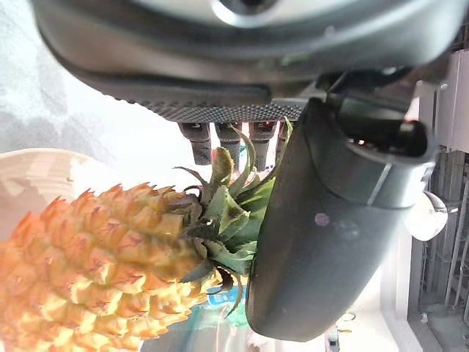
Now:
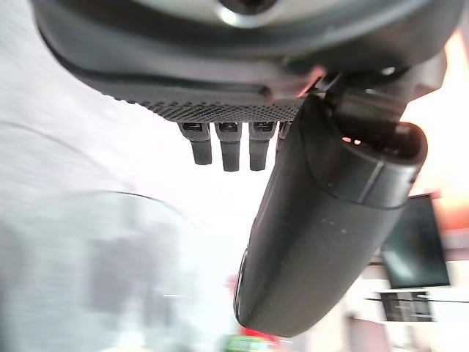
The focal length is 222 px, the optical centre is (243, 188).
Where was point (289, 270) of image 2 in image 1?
on the gripper
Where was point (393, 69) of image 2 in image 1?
on the gripper
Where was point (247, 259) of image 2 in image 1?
on the gripper
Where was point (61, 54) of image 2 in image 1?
on the gripper
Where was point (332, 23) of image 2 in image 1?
on the gripper
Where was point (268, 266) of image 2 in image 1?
on the gripper
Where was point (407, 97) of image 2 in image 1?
on the gripper
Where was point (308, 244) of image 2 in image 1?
on the gripper
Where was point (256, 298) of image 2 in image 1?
on the gripper
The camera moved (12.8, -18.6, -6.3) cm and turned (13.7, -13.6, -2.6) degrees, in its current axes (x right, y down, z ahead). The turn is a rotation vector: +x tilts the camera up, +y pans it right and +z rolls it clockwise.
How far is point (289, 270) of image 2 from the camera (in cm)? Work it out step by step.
In image 1: it moves with the camera, so can't triangulate
Depth ≈ 7.3 cm
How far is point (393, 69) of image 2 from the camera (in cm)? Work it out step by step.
In image 1: it moves with the camera, so can't triangulate
Depth ≈ 4.8 cm
